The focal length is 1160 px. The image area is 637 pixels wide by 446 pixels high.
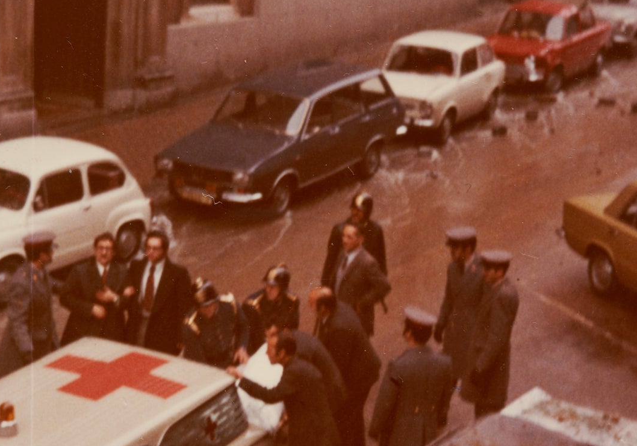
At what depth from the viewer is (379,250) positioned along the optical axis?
1048cm

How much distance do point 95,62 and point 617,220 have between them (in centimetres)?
999

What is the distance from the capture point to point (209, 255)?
45.1 feet

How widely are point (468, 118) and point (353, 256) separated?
37.5 feet

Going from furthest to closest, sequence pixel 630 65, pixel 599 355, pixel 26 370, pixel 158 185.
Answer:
pixel 630 65 → pixel 158 185 → pixel 599 355 → pixel 26 370

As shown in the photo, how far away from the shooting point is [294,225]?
15.0 m

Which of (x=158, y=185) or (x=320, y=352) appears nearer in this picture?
(x=320, y=352)

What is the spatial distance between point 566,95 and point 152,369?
55.7ft

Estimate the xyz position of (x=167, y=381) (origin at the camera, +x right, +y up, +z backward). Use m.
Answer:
(-0.92, -0.96, -7.08)

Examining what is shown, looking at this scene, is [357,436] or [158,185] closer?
[357,436]

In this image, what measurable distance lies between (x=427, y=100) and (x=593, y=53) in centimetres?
701

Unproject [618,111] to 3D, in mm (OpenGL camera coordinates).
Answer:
(5603, 2079, -21783)

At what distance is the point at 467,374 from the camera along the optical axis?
9.34 m

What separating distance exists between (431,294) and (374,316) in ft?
4.38

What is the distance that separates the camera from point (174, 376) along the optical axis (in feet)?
23.5

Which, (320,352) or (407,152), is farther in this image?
(407,152)

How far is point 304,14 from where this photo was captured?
2300 centimetres

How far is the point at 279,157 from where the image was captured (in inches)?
585

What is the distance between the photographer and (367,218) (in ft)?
33.8

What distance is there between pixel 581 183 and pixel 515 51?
545cm

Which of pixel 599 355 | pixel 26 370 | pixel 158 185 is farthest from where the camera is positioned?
pixel 158 185

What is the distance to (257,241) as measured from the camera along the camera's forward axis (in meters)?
14.3

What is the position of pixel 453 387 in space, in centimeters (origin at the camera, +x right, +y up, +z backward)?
(96, -117, -833)
